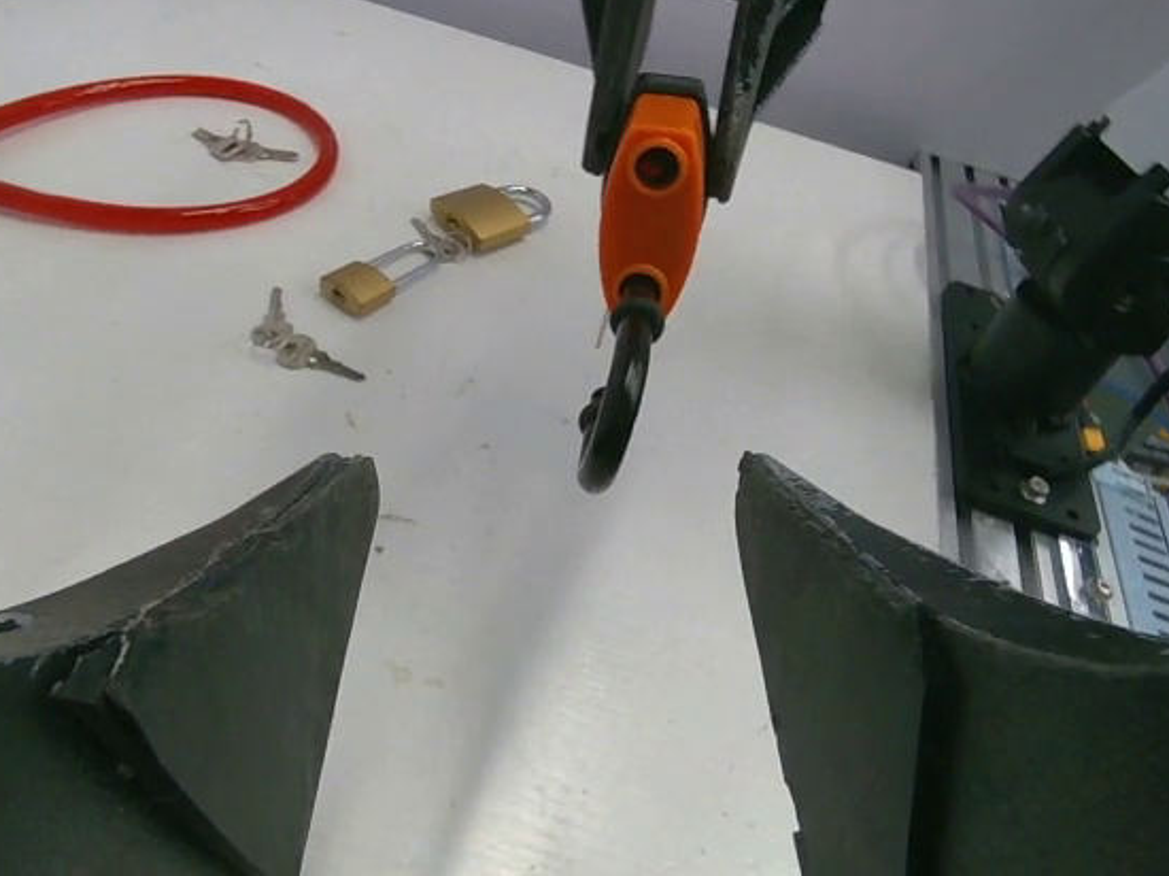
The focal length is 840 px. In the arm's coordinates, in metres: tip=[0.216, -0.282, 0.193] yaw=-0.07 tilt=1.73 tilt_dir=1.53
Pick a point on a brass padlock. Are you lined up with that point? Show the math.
Brass padlock: pixel (489, 215)
Going straight down, the gripper lands at: (464, 840)
Offset right in the image: about -0.017 m (measured parallel to the ground, though from here the point appears right of the landing spot)
Offset up in the image: about 0.330 m
Image right, in the arm's axes = (cos(yaw), sin(yaw)) = (cos(-0.07), sin(-0.07)) = (0.998, -0.070)
Image up, in the arm's axes = (-sin(yaw), cos(yaw)) = (0.070, 0.998)
Move = offset right * image right + offset up * image up = -0.017 * (0.998, -0.070) + 0.330 * (0.070, 0.998) = (0.006, 0.331) m
New position = tip + move = (0.216, -0.282) + (0.006, 0.331) = (0.222, 0.049) m
Distance to move = sqrt(0.006^2 + 0.331^2) = 0.331 m
Lined up (within 0.02 m)? 0.331 >= 0.02, so no
